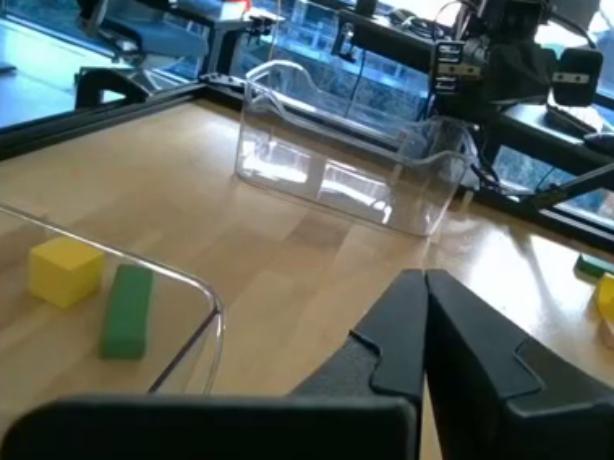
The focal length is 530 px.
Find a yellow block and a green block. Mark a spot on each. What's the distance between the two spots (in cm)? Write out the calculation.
Yellow block: pixel (65, 263), depth ≈ 32.9 cm
Green block: pixel (122, 342), depth ≈ 30.6 cm
Difference across the image ≈ 6.4 cm
Depth difference = 32.9 - 30.6 = 2.3 cm
Straight-line distance = sqrt(difference across the image^2 + depth difference^2) = sqrt(6.4^2 + 2.3^2) = 6.8 cm
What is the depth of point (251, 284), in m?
0.414
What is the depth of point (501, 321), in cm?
7.8
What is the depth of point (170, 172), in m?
0.532
